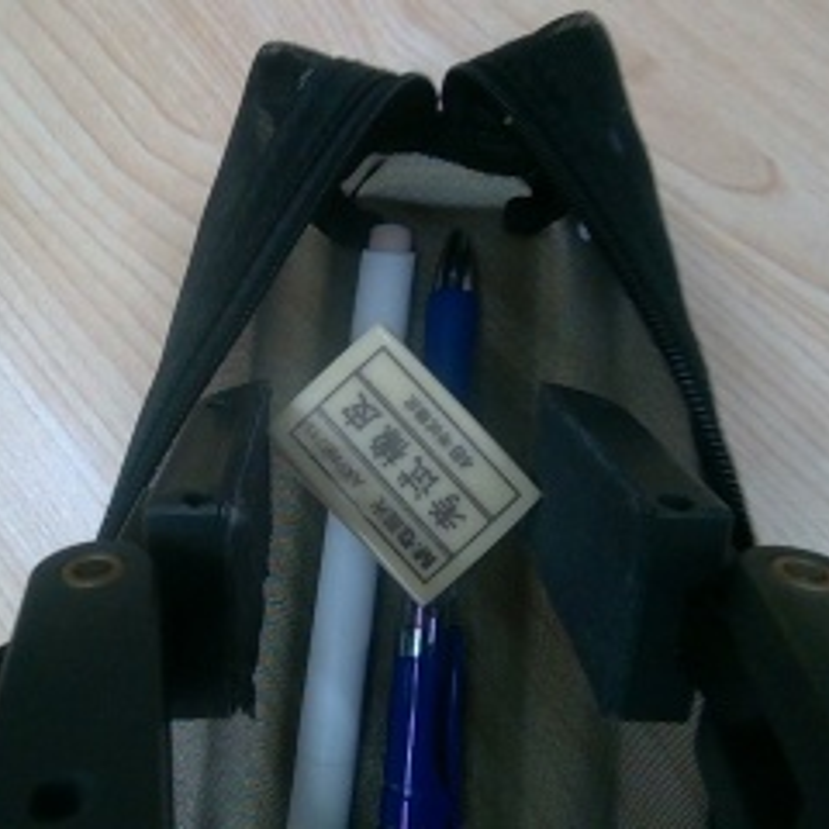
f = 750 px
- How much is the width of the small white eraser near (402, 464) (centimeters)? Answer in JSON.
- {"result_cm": 2.4}
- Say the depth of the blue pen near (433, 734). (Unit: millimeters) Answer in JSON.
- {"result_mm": 156}
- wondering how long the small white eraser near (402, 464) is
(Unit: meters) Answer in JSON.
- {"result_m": 0.035}
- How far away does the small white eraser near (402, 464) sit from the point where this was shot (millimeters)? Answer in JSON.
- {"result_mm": 109}
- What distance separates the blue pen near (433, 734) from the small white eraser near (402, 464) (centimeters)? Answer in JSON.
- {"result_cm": 7.7}
